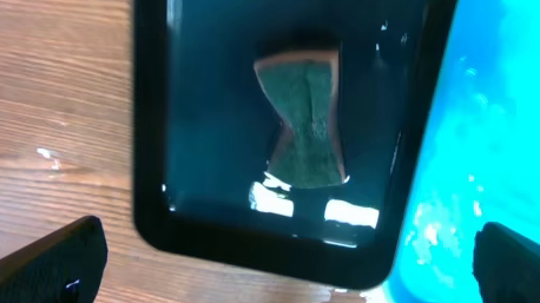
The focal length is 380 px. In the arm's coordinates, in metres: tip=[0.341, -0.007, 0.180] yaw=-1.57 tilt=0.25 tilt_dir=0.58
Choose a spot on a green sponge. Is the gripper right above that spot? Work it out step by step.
Green sponge: at (303, 119)
Where the gripper would land: (323, 96)
Gap right in the image: about -0.013 m
Gap up in the image: about -0.017 m
Image right, in the arm's axes = (cos(yaw), sin(yaw)) = (cos(-1.57), sin(-1.57)) = (0.001, -1.000)
Image up, in the arm's axes = (-sin(yaw), cos(yaw)) = (1.000, 0.001)
Move = gap right * image right + gap up * image up = -0.013 * (0.001, -1.000) + (-0.017) * (1.000, 0.001) = (-0.017, 0.013) m
New position = tip + move = (0.341, -0.007) + (-0.017, 0.013) = (0.324, 0.006) m
Length of the move = sqrt((-0.017)^2 + 0.013^2) = 0.021 m
Lined up (within 0.02 m)? 0.021 >= 0.02, so no
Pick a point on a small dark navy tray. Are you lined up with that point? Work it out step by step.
Small dark navy tray: at (197, 125)
Where the gripper would land: (323, 96)
Gap right in the image: about -0.095 m
Gap up in the image: about -0.032 m
Image right, in the arm's axes = (cos(yaw), sin(yaw)) = (cos(-1.57), sin(-1.57)) = (0.001, -1.000)
Image up, in the arm's axes = (-sin(yaw), cos(yaw)) = (1.000, 0.001)
Move = gap right * image right + gap up * image up = -0.095 * (0.001, -1.000) + (-0.032) * (1.000, 0.001) = (-0.032, 0.095) m
New position = tip + move = (0.341, -0.007) + (-0.032, 0.095) = (0.309, 0.088) m
Length of the move = sqrt((-0.032)^2 + 0.095^2) = 0.100 m
Lined up (within 0.02 m)? 0.100 >= 0.02, so no
